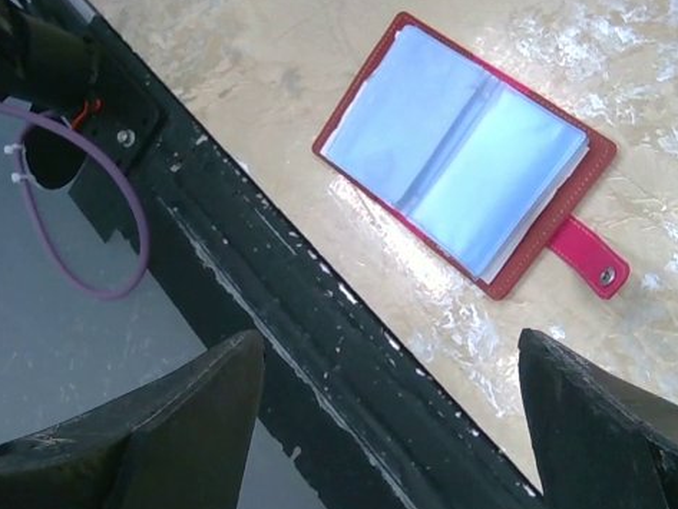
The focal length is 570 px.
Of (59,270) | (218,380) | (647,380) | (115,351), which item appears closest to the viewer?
(218,380)

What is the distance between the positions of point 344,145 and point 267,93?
0.083m

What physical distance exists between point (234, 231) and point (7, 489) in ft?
1.182

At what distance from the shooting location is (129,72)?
464 millimetres

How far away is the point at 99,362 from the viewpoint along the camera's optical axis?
0.472 metres

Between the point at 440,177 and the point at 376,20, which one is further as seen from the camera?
the point at 376,20

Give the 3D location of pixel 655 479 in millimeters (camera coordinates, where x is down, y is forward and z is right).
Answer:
(29, 68, 41)

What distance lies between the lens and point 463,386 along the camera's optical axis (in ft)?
1.052

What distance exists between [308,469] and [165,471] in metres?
0.296

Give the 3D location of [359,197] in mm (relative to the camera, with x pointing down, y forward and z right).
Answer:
(-36, 361, 13)

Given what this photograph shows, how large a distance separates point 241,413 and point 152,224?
344 millimetres

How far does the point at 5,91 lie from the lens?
16.56 inches

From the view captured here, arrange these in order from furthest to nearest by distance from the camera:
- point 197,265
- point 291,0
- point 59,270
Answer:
1. point 59,270
2. point 197,265
3. point 291,0

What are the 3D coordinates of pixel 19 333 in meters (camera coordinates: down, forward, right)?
(0.072, 0.530, -0.287)

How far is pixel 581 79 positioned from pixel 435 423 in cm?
20.9

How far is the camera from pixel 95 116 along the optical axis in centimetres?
47.5

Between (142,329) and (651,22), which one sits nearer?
(651,22)

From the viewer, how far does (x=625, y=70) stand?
0.281 m

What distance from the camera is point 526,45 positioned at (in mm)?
309

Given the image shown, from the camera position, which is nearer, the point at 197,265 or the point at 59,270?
the point at 197,265

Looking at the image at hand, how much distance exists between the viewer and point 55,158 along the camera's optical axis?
51.0 centimetres

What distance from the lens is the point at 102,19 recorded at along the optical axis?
0.491m

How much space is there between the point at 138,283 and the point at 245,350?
34.7cm
